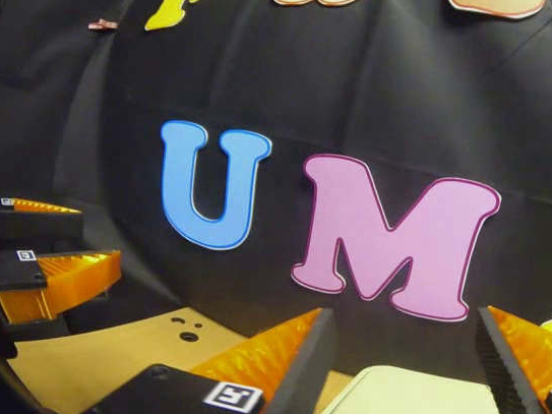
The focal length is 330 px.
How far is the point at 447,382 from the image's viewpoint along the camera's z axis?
17.36 inches

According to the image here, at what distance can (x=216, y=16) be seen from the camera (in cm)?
58.2

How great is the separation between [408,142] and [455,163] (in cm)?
7.6

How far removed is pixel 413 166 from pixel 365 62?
193mm

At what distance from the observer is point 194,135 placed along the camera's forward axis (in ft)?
2.078

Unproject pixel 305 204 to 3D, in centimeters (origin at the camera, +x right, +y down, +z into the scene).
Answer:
(4.7, -0.4, 52.4)

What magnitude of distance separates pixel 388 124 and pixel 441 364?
0.471 m

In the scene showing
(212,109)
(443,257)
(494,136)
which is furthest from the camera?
(212,109)

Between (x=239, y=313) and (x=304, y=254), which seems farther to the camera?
(x=239, y=313)

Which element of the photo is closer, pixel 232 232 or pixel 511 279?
pixel 511 279

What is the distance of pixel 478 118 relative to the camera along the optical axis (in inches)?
14.22

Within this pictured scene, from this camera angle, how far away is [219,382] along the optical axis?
9.2cm

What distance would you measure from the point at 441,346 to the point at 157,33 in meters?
0.937

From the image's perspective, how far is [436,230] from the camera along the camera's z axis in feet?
1.393

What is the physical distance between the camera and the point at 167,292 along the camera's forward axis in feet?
2.430

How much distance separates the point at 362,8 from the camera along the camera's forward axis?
0.419 meters

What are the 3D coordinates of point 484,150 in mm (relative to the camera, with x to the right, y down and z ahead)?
(277, -86, 368)

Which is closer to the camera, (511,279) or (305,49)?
(511,279)

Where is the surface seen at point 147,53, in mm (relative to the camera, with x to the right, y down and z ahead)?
(-344, -375, 658)

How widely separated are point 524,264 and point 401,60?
15.57 inches

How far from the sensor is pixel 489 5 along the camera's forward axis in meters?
0.307

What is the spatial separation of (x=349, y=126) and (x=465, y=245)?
26.5 cm

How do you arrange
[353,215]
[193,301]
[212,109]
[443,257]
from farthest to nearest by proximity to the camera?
[193,301]
[212,109]
[353,215]
[443,257]
